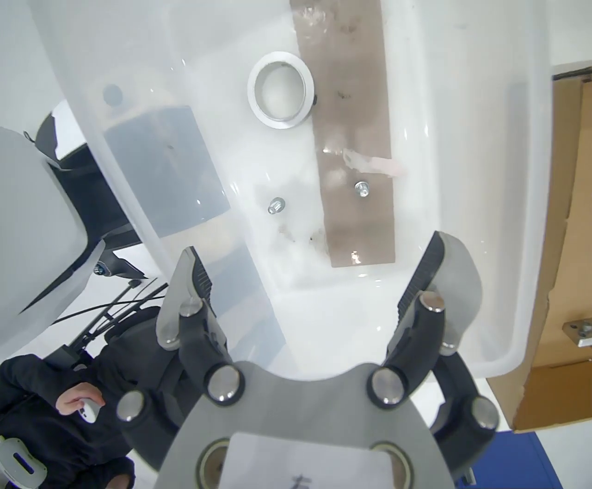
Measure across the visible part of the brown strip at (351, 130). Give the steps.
Physical span ~ 5.7 cm
Endpoints: (314, 134), (389, 126)
Span in the image = sqrt((389 - 314)**2 + (134 - 126)**2) = 75 px
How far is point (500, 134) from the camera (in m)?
0.159
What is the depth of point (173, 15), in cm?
14.6
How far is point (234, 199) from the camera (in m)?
0.206
